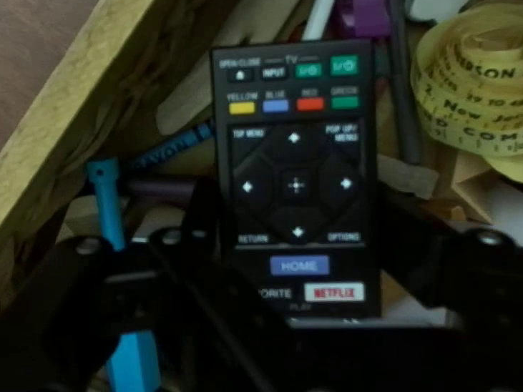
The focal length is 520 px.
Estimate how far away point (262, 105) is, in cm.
15.3
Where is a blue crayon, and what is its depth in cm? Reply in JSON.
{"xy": [200, 133], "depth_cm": 24.7}
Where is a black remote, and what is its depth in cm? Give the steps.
Pixel: (295, 133)
Opposite edges: (221, 188), (376, 179)
Span in the image = √((376 − 221)² + (188 − 179)²) = 155 px
True span ≈ 4.5 cm
Depth = focal length × true span / span in the image = 520 × 4.5 / 155 = 15.1 cm
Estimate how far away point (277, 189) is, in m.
0.155
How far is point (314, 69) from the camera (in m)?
0.150
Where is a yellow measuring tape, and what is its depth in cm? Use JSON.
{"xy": [502, 67], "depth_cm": 20.2}
